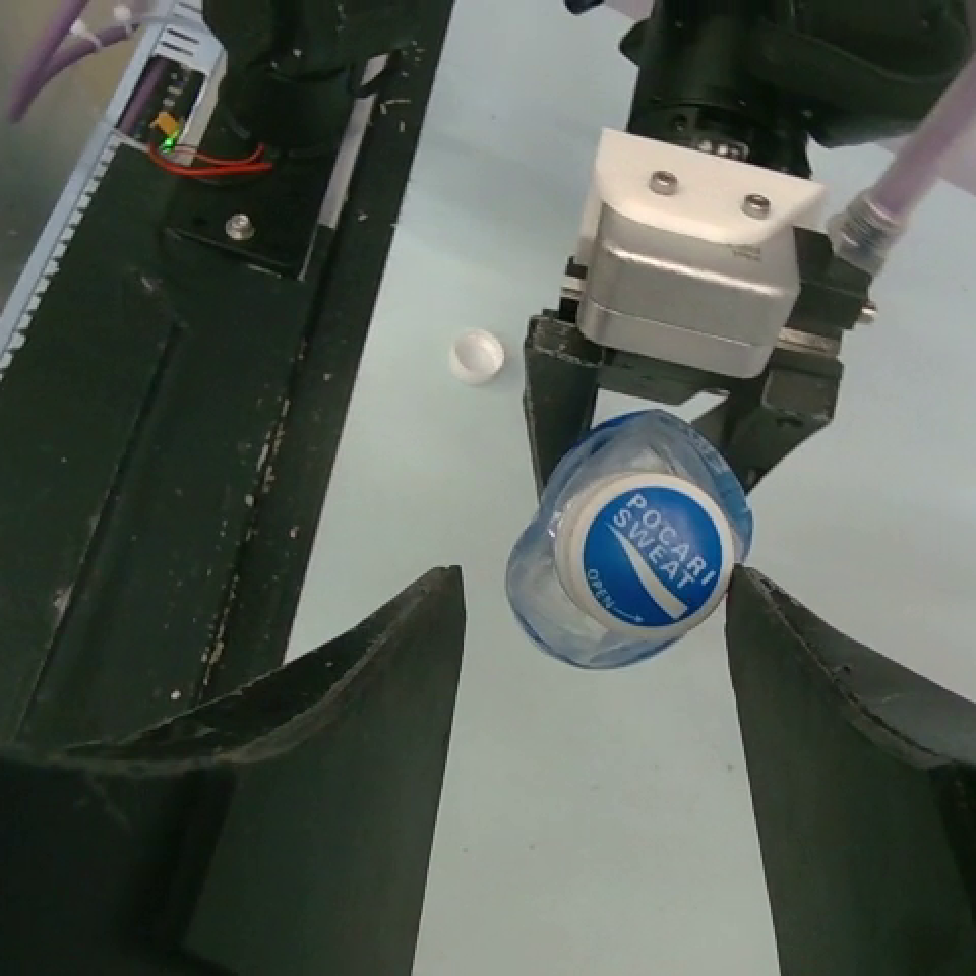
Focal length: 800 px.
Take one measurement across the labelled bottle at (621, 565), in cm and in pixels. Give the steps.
Real size ≈ 5.9 cm
Edges: (572, 661), (692, 428)
Size in the image = √((692 - 572)² + (661 - 428)²) = 262 px
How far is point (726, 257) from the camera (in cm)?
15.7
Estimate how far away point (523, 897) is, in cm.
37.9
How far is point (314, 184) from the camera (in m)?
0.462
